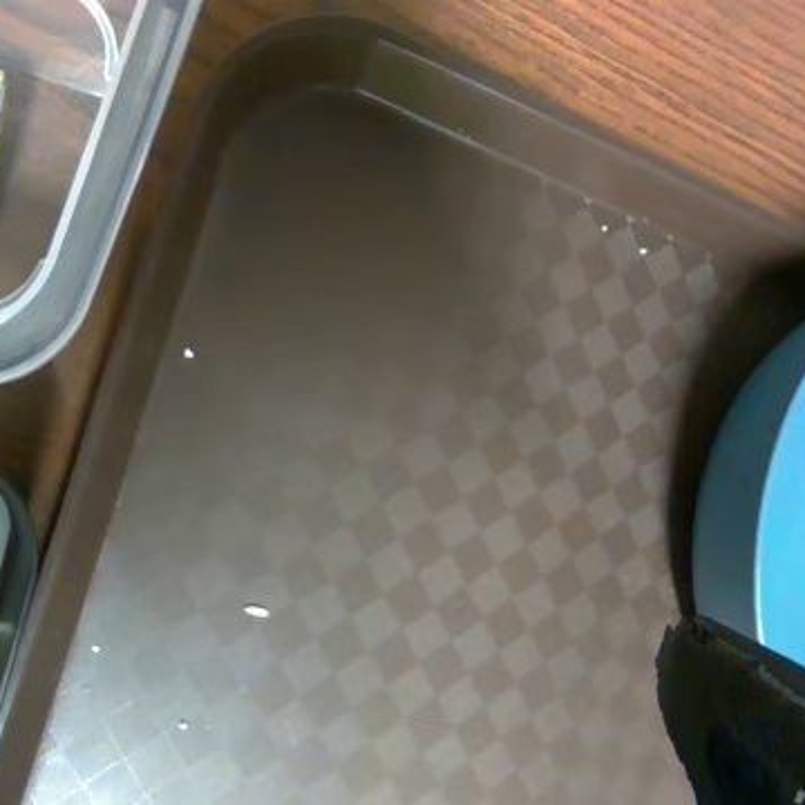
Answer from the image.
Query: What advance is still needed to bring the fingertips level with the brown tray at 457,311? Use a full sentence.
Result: Measured along the approach axis, the fingertips are short of the brown tray at 457,311 by 14.9 cm.
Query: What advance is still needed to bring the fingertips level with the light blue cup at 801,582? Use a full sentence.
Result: Measured along the approach axis, the fingertips are short of the light blue cup at 801,582 by 13.9 cm.
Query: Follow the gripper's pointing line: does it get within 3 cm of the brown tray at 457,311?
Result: no
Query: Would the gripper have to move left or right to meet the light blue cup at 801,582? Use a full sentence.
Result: In the photo, the light blue cup at 801,582 is found to the right of the gripper.
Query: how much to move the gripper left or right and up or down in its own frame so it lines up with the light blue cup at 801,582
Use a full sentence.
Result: The sideways and vertical offset from the gripper's axis to the light blue cup at 801,582 is 18.1 cm right and 10.3 cm down.
